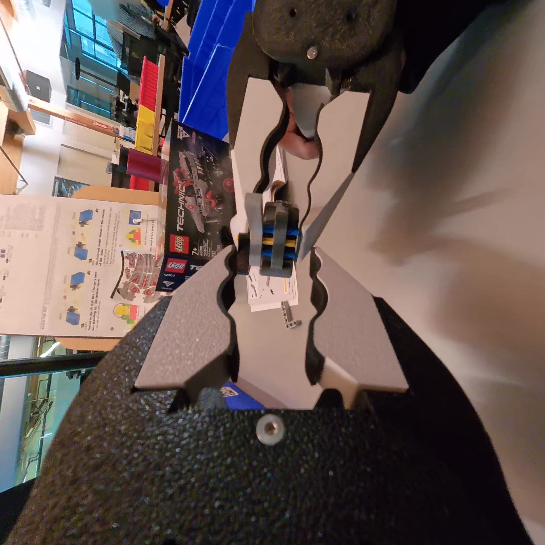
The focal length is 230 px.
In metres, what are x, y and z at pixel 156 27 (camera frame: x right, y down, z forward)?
(-1.288, -2.722, 2.539)

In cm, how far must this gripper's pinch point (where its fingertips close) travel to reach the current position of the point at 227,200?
34.0

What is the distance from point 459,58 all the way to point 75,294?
648 mm

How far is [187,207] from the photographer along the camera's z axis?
0.403 metres

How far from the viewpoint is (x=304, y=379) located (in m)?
0.282

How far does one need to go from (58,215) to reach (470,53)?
2.178 feet

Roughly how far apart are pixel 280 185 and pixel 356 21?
22.3cm

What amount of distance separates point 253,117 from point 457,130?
15.5 centimetres

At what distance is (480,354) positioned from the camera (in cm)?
15.1

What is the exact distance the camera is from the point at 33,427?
4574 mm

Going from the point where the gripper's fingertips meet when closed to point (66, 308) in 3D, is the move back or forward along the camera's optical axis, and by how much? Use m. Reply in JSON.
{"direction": "forward", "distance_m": 0.306}

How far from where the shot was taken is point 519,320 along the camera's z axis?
5.44 inches

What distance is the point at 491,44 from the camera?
160 mm

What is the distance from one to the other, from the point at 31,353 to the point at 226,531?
6.473 meters

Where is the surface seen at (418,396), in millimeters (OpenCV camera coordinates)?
(38, 32, 60)

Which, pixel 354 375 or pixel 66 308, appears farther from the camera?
pixel 66 308

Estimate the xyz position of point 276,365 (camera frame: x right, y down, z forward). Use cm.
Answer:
(0.6, 13.4, 32.9)

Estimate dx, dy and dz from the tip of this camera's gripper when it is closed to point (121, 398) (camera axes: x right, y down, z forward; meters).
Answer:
(-0.039, 0.047, -0.093)

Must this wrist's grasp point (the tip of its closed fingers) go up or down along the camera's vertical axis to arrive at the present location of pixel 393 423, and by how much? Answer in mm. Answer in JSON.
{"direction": "down", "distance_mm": 50}

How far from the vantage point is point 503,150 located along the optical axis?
5.91 inches

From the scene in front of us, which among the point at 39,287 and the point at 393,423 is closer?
the point at 393,423

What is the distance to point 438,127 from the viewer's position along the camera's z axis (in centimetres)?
18.3

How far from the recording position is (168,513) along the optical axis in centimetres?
3.9

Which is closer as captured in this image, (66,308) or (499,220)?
(499,220)

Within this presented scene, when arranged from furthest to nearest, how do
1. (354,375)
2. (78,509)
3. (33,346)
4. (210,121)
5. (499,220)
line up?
(33,346) → (210,121) → (499,220) → (354,375) → (78,509)

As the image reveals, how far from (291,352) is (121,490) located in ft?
0.911

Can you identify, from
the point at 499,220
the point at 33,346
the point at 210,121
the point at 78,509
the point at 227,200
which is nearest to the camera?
the point at 78,509
